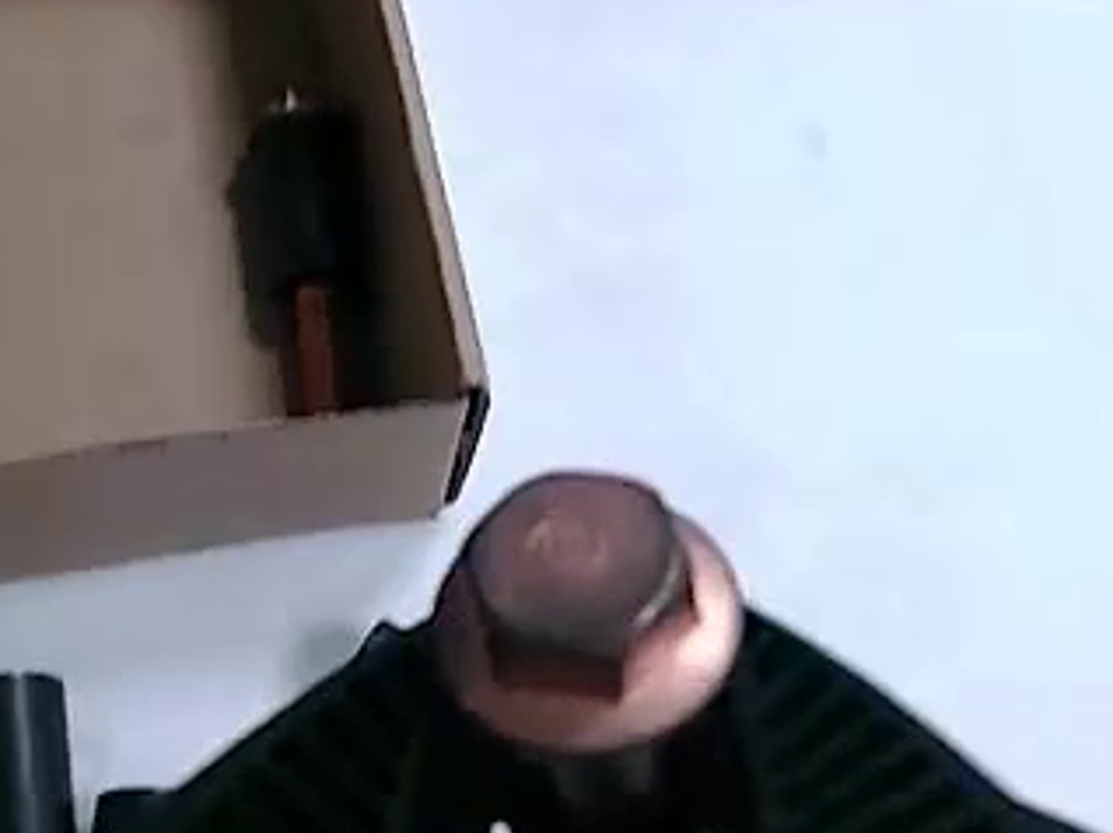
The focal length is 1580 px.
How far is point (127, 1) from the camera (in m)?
0.346
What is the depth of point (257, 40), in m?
0.349
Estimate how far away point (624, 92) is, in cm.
36.8
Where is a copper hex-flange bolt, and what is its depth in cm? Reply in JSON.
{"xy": [589, 603], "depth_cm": 10.9}
